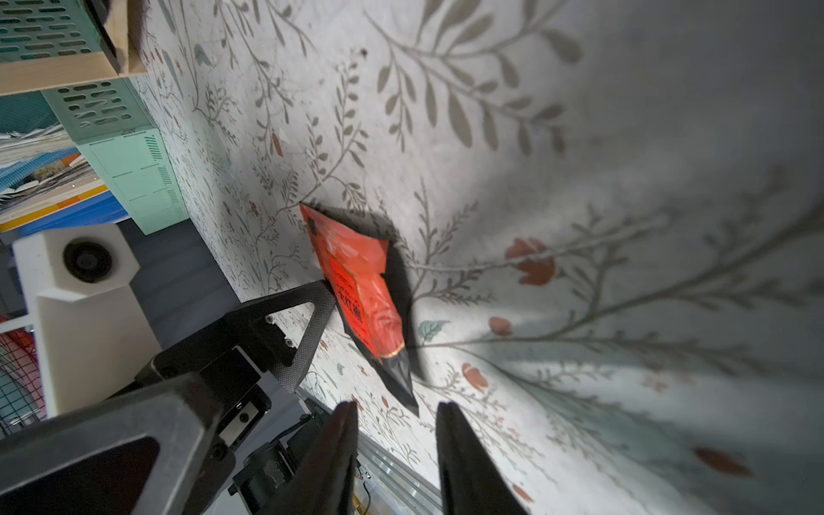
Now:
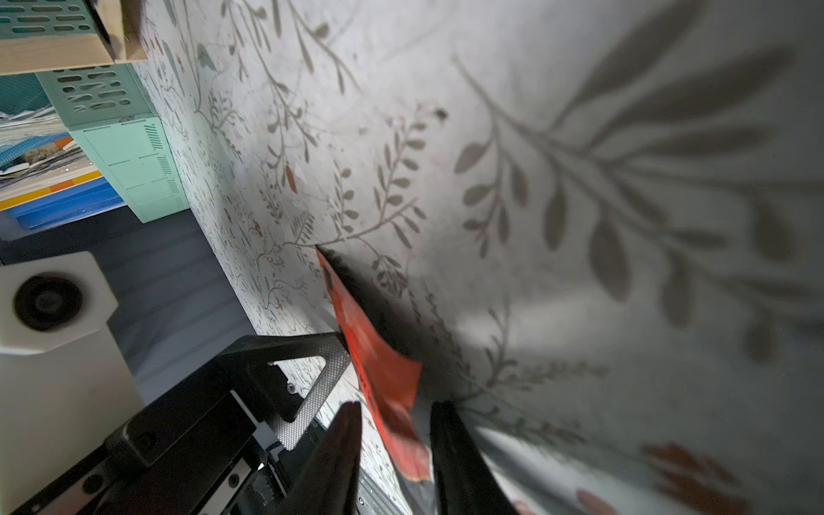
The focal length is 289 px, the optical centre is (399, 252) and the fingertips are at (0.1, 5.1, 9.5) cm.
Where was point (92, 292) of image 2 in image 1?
[118, 255]
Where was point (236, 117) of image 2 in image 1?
[229, 103]
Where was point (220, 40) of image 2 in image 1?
[214, 36]
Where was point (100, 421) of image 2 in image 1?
[129, 364]
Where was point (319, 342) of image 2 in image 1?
[308, 288]
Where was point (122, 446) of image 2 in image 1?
[151, 376]
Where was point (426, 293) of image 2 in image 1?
[378, 202]
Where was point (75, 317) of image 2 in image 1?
[107, 275]
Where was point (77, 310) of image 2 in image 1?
[109, 269]
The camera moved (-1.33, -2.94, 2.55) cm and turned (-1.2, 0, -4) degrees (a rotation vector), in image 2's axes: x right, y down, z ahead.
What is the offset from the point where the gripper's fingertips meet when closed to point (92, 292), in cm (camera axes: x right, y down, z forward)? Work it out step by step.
Match in image 1: (118, 255)
Lens distortion: small
Without the rotation = (118, 255) rotated by (1.2, 0, 4) degrees = (118, 229)
Parallax in y = 229 − 292 = -63 px
Pixels from centre = 229 − 252 = -23 px
Depth = (focal length × move down − pixels from centre × move ahead) ÷ parallax = (289 × (-2.94) − (-23) × 2.55) ÷ (-63) = (-849.66 − (-58.65)) ÷ (-63) = -791.01 ÷ (-63) = 12.6 cm
Right of the camera ≈ -13.5 cm
Down from the camera ≈ 1.6 cm
Offset = (right, down, depth) − fingertips = (-13.5, 1.6, 12.6) − (0.1, 5.1, 9.5) = (-13.6, -3.5, 3.1) cm
Would the fingertips close on that exact spot? no
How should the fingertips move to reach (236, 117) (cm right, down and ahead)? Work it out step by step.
Match in image 1: (229, 103)
Lens distortion: small
Without the rotation = (229, 103) rotated by (1.2, 0, 4) degrees = (238, 84)
Parallax in y = 84 − 117 = -33 px
Pixels from centre = 84 − 252 = -168 px
Depth = (focal length × move down − pixels from centre × move ahead) ÷ parallax = (289 × (-2.94) − (-168) × 2.55) ÷ (-33) = (-849.66 − (-428.4)) ÷ (-33) = -421.26 ÷ (-33) = 12.8 cm
Right of the camera ≈ -7.2 cm
Down from the camera ≈ -5.6 cm
Offset = (right, down, depth) − fingertips = (-7.2, -5.6, 12.8) − (0.1, 5.1, 9.5) = (-7.3, -10.7, 3.3) cm
Would the fingertips close on that exact spot? no
